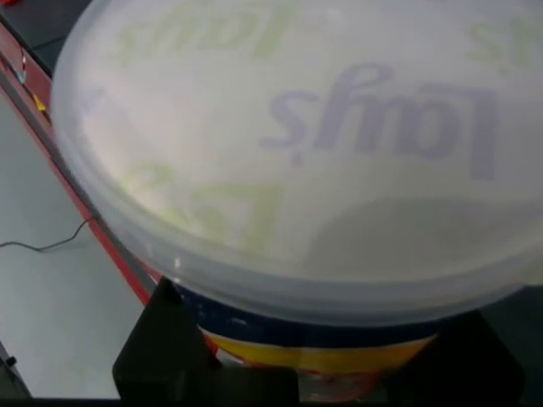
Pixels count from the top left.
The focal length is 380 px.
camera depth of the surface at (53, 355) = 112.3 centimeters.
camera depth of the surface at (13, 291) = 124.0 centimeters.
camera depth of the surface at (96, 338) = 114.2 centimeters.
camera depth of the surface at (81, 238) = 132.9 centimeters.
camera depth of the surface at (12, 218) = 139.2 centimeters.
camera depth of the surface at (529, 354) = 24.9 centimeters.
